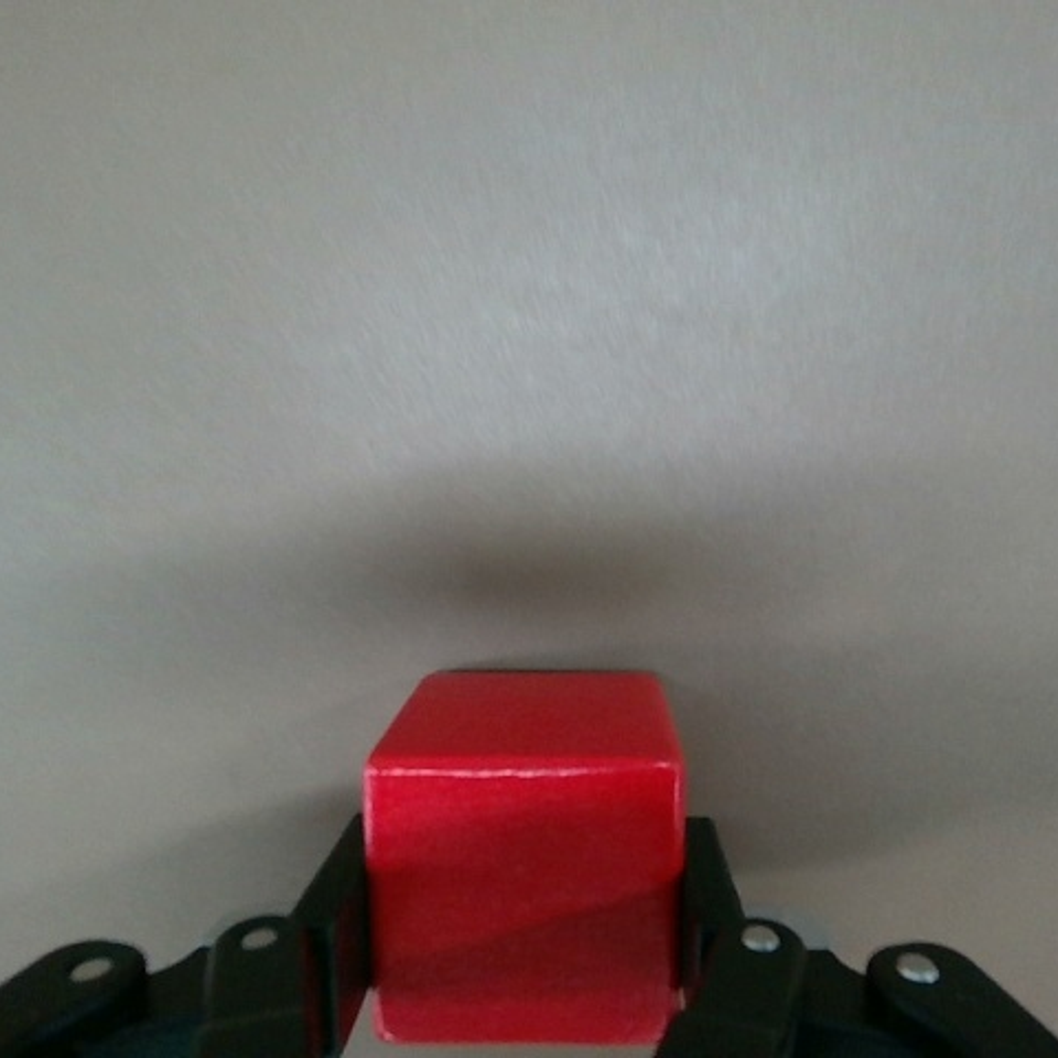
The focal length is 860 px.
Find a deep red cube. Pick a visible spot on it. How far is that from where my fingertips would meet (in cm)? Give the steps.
Where the fingertips would meet: at (530, 861), depth ~ 16.4 cm
Deep red cube: at (525, 792), depth ~ 13.5 cm
Ahead = object depth - fingertip depth = 13.5 - 16.4 = -2.9 cm
Right of the fingertips ~ 0.1 cm
Down from the fingertips ~ -2.2 cm
Straight-line distance = sqrt(ahead**2 + right**2 + down**2) = sqrt((-2.9)**2 + 0.1**2 + (-2.2)**2) = 3.6 cm
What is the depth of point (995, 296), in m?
0.170
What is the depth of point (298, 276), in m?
0.167
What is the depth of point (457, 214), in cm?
16.7
